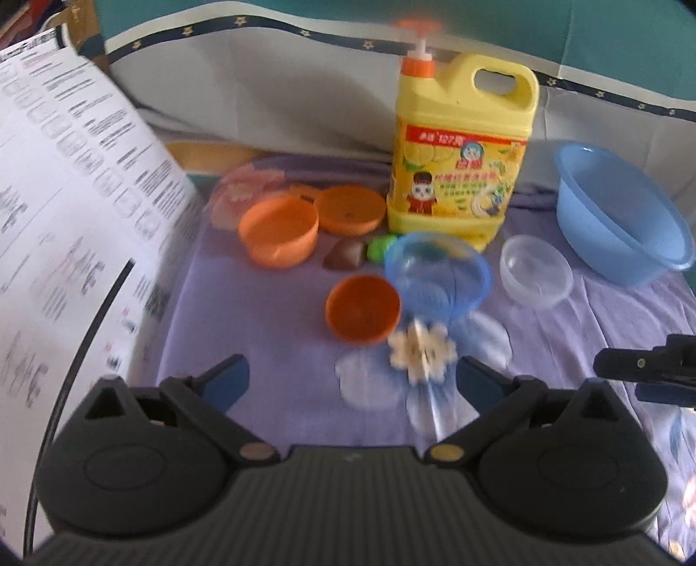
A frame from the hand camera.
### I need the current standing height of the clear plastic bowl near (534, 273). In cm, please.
Roughly 3 centimeters.

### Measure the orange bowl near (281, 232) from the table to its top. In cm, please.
Roughly 3 centimeters.

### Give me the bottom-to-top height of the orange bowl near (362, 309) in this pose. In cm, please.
Roughly 4 centimeters.

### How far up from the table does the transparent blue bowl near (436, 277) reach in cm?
Roughly 4 centimeters.

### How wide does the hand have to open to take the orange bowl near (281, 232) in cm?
Roughly 9 centimeters.

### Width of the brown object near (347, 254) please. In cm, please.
Roughly 4 centimeters.

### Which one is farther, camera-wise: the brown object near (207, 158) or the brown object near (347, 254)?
The brown object near (207, 158).

